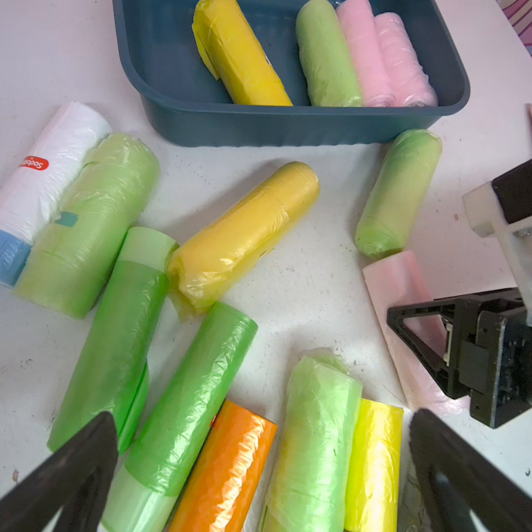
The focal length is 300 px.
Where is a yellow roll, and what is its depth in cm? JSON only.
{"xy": [236, 61], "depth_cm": 29.3}
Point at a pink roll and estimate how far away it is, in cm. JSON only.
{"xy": [413, 91], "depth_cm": 33.9}
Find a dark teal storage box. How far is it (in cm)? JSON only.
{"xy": [194, 115], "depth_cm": 24.0}
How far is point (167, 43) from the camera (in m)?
0.329
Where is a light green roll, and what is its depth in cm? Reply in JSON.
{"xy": [387, 222], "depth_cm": 28.0}
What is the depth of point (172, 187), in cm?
28.5
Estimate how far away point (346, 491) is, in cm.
21.3
